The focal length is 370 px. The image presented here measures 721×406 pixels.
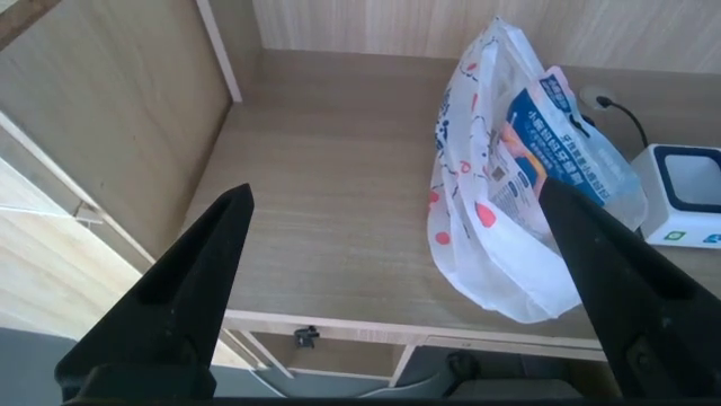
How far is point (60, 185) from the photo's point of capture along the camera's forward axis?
0.321 metres

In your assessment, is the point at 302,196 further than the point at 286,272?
Yes

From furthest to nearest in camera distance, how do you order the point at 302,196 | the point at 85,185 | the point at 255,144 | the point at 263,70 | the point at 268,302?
1. the point at 263,70
2. the point at 255,144
3. the point at 302,196
4. the point at 268,302
5. the point at 85,185

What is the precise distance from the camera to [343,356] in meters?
0.945

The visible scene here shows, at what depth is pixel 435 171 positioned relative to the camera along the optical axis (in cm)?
47.9

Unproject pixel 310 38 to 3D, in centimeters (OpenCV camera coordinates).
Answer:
(-8.0, -29.6, 63.5)

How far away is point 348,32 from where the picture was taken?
61.8 cm

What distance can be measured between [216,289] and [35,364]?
1374mm

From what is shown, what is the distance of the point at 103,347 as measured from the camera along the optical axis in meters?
0.071

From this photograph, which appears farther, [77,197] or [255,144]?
[255,144]

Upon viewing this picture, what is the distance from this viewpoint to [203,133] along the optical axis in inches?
20.57

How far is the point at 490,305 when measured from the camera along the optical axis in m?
0.374

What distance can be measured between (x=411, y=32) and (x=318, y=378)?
2.863 feet

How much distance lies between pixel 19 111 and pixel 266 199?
25.4cm

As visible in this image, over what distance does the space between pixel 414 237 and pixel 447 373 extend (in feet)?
2.375

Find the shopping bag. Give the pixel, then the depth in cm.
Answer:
(507, 192), 40.1 cm

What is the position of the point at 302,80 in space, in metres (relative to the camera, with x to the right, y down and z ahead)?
(-0.091, -0.217, 0.615)

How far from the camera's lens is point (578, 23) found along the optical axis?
571 mm
